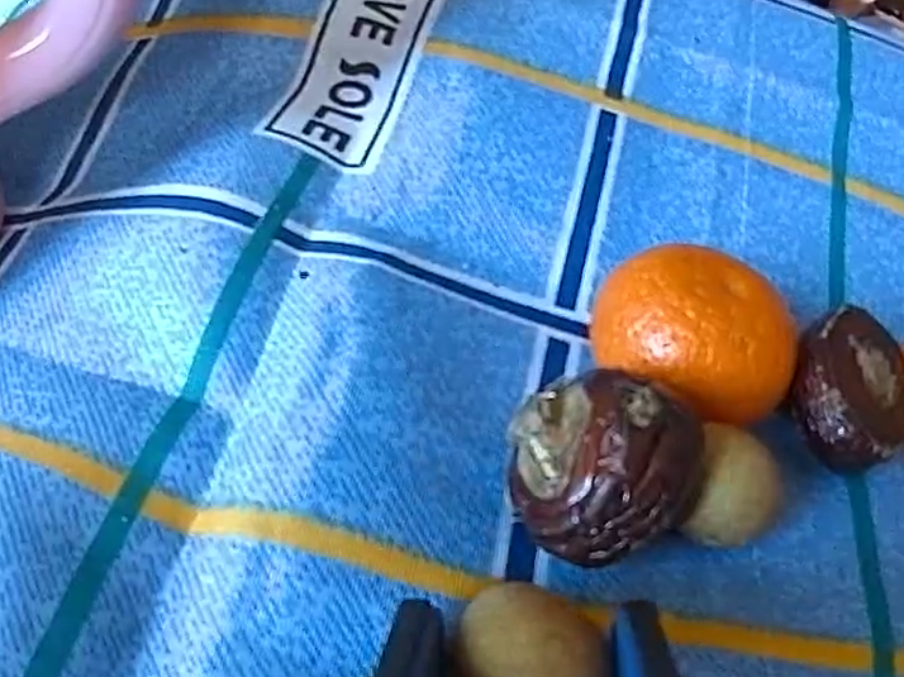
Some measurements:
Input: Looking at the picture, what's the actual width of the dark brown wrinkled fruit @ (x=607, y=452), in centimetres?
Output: To grasp the dark brown wrinkled fruit @ (x=607, y=452), the gripper must open about 3.6 cm.
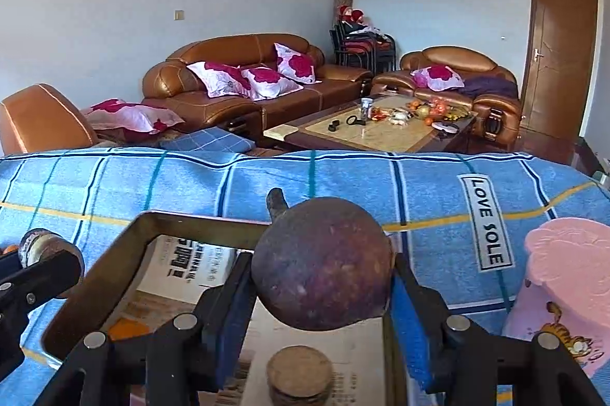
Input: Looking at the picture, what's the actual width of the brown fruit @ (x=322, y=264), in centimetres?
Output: To grasp the brown fruit @ (x=322, y=264), the gripper must open about 4.7 cm.
